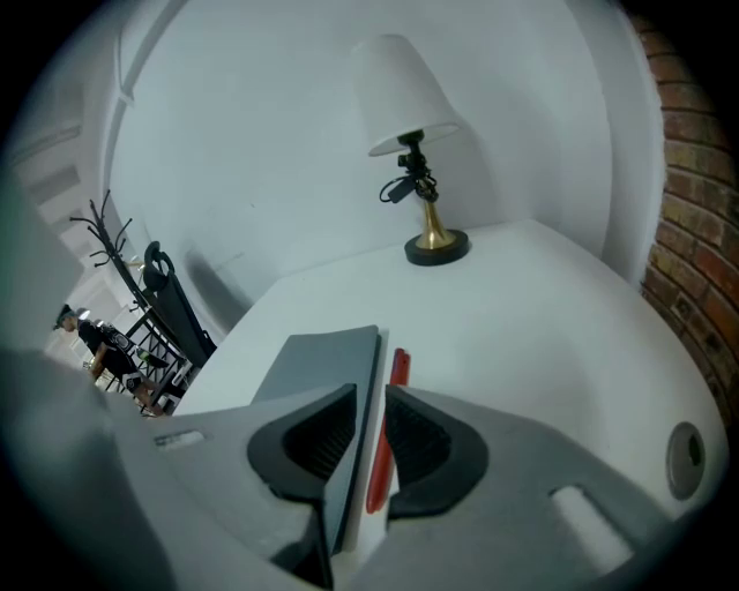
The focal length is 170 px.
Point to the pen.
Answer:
(378, 485)

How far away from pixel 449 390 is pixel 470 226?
0.399m

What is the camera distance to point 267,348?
289 mm

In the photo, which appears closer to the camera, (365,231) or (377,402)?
(377,402)

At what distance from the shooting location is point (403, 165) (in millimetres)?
255

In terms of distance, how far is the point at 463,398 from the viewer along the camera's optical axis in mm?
128

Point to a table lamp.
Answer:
(410,126)

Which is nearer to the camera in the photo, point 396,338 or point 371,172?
point 396,338

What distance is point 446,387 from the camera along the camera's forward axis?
143 mm

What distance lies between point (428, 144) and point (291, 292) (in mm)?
491

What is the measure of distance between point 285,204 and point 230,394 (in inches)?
18.95

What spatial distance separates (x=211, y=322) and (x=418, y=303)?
1.442 m

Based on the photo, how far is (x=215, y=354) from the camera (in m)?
0.338

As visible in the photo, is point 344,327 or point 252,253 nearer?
point 344,327

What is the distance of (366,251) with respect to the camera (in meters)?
0.485

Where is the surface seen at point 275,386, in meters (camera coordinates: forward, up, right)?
(0.195, -0.118, -0.122)

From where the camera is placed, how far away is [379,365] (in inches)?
7.45

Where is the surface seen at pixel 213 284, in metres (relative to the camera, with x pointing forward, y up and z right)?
(0.744, 0.057, -0.830)

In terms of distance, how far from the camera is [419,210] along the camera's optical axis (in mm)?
393
